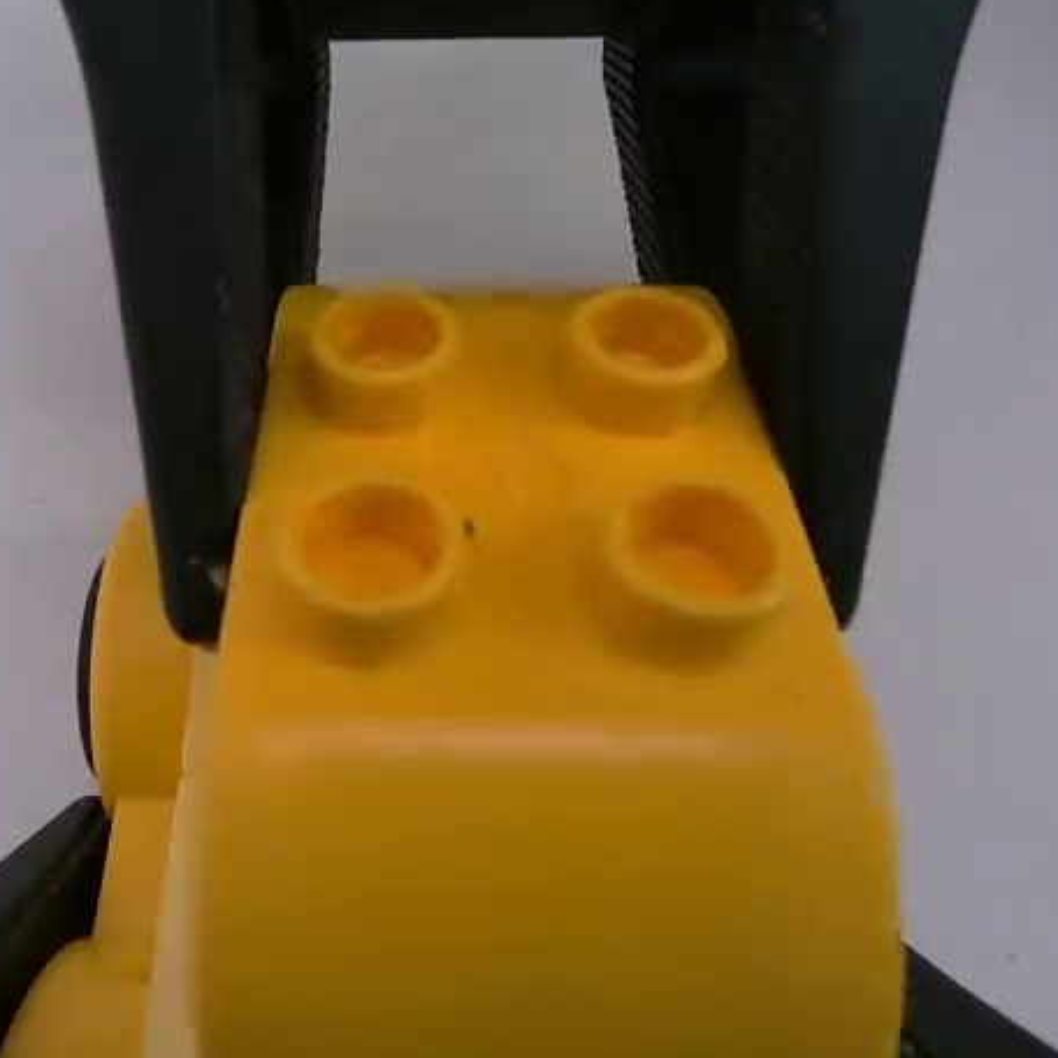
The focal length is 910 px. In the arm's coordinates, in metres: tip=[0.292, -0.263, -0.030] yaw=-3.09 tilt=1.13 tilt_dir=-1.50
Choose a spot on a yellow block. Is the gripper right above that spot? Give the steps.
Yellow block: pixel (548, 792)
Going straight down, the gripper lands at: (404, 845)
Gap right in the picture: about 0.009 m
Gap up in the picture: about -0.016 m (as if seen from straight overhead; perspective puts the point's pixel above the landing spot)
Picture right, in the arm's axes = (cos(yaw), sin(yaw)) = (cos(-3.09), sin(-3.09)) = (-0.999, -0.052)
Picture up, in the arm's axes = (-sin(yaw), cos(yaw)) = (0.052, -0.999)
Move = gap right * picture right + gap up * picture up = 0.009 * (-0.999, -0.052) + (-0.016) * (0.052, -0.999) = (-0.010, 0.016) m
Goal = tip + move = (0.292, -0.263) + (-0.010, 0.016) = (0.282, -0.247) m
Distance to move = sqrt((-0.010)^2 + 0.016^2) = 0.019 m
Lined up (within 0.02 m)? 0.019 < 0.02, so yes
